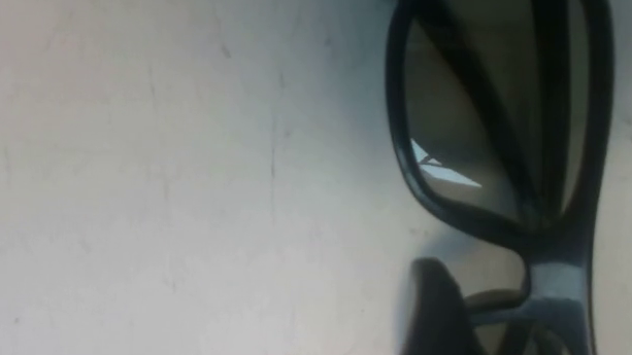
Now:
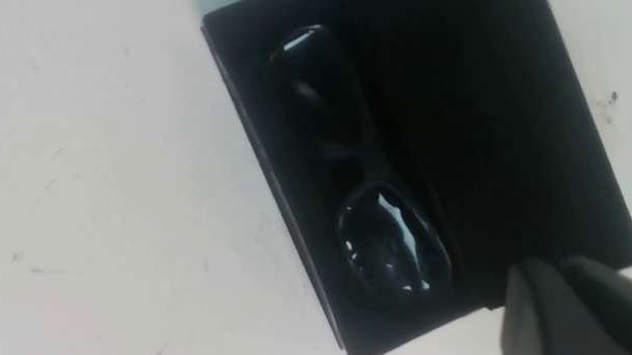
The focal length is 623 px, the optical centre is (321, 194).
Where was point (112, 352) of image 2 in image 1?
out of view
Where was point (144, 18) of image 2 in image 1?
out of view
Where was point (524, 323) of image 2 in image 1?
on the gripper
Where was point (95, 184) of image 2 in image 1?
out of view
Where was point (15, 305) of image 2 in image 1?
out of view
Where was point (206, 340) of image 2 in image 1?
out of view
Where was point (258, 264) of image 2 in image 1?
out of view
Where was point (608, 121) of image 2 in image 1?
out of view
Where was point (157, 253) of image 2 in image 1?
out of view
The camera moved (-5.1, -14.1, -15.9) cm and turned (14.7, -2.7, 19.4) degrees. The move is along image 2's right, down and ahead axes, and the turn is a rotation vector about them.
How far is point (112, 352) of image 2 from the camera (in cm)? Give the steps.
Match in image 1: out of view, so can't triangulate
Depth: about 28.8 cm
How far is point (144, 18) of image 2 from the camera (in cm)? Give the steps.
Match in image 1: out of view, so can't triangulate
Depth: about 29.1 cm
